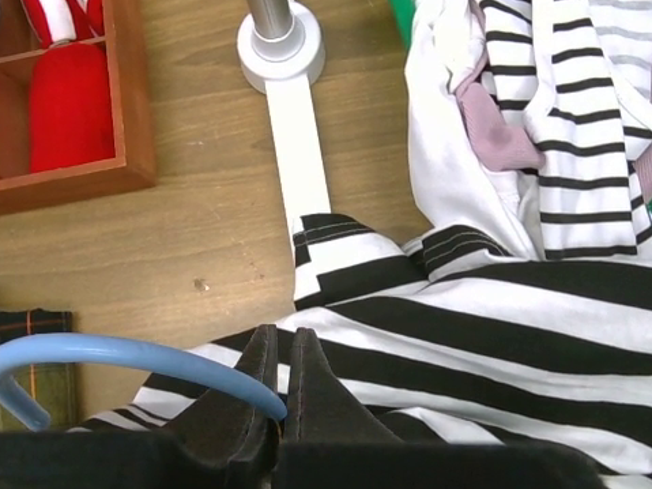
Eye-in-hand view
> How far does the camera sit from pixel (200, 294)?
About 36.7 cm from the camera.
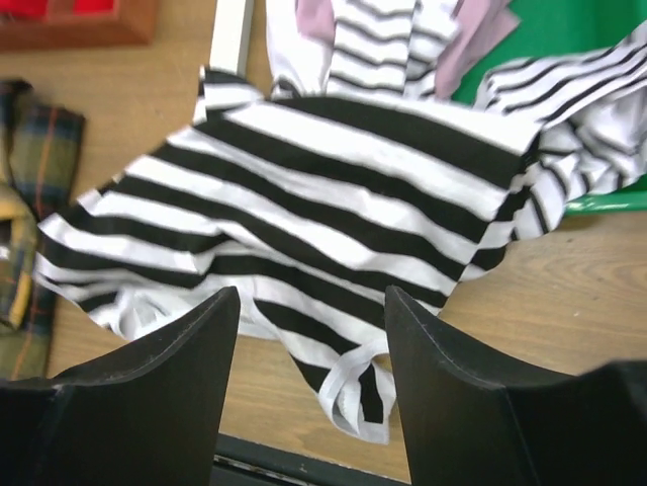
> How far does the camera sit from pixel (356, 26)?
About 28.3 cm from the camera.
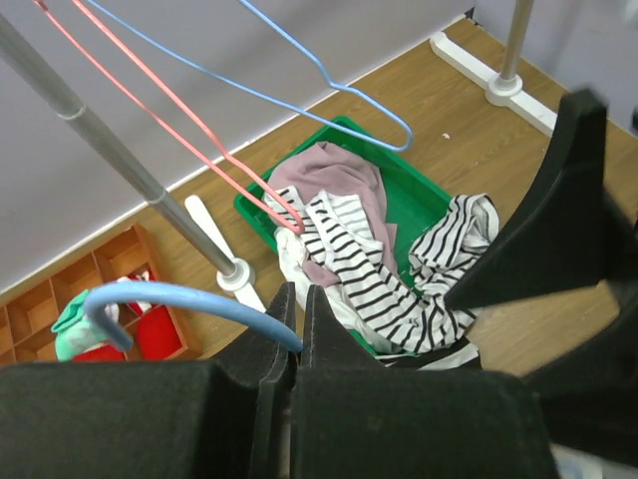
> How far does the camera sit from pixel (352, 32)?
About 71.5 cm from the camera.
